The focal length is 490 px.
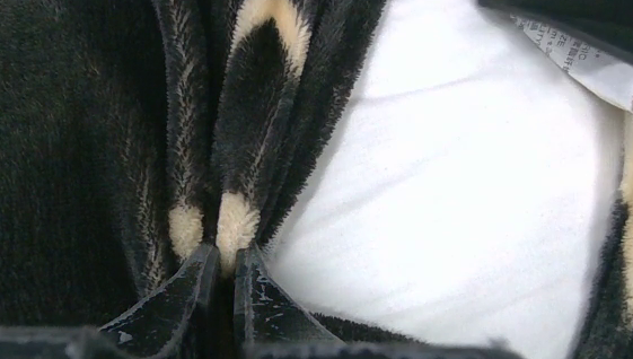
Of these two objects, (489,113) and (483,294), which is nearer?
(483,294)

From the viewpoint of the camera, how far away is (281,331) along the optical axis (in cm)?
7.9

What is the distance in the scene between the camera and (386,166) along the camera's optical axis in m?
0.163

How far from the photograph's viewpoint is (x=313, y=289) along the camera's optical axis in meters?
0.146

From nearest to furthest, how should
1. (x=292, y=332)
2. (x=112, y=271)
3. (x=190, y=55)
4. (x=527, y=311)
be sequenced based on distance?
(x=292, y=332)
(x=112, y=271)
(x=190, y=55)
(x=527, y=311)

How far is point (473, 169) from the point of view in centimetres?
17.1

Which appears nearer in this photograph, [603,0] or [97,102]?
[97,102]

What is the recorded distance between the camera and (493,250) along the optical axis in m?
0.163

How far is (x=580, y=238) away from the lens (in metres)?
0.172

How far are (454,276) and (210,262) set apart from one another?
0.259 ft

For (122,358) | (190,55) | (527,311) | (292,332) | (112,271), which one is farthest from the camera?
(527,311)

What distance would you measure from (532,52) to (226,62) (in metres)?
0.113

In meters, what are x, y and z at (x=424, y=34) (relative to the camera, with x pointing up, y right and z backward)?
(0.052, 0.038, -0.184)

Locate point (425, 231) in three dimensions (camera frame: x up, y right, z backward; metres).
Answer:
(-0.017, 0.034, -0.159)

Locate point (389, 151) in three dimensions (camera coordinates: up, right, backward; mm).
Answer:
(9, 23, -165)

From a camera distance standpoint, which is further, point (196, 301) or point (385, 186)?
point (385, 186)

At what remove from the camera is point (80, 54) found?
0.409ft

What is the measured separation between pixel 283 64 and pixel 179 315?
90 millimetres

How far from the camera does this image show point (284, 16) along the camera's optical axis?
0.156m

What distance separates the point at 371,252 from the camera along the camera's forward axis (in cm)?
15.2

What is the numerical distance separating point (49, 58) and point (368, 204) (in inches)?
4.01

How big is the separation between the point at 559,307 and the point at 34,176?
15.9 cm

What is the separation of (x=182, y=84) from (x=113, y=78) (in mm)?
19
